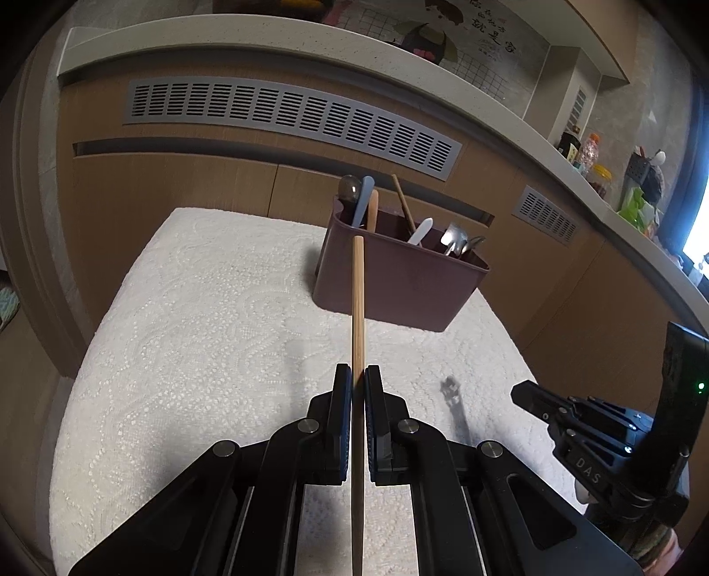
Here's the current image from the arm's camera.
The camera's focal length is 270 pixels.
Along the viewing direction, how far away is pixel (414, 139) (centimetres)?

39.1 centimetres

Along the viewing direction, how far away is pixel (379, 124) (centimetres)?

36.7 centimetres

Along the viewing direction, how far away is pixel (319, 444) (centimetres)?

7.3 centimetres

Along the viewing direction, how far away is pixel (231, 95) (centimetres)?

29.0 centimetres

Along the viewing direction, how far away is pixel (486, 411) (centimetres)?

26.2 centimetres

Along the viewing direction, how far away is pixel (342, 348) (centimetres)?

27.0 centimetres

